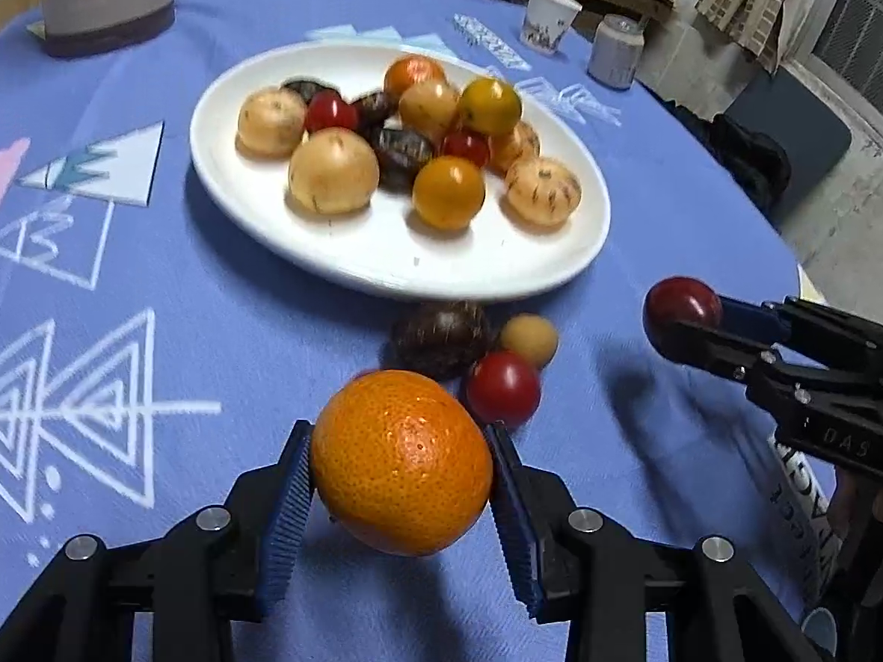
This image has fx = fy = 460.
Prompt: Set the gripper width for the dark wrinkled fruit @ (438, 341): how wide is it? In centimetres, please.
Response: 4.0 centimetres

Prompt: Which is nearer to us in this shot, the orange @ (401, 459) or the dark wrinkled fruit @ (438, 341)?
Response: the orange

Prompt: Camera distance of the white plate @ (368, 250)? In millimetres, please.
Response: 225 millimetres

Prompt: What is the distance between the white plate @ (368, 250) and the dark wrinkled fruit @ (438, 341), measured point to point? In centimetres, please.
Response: 7.2 centimetres

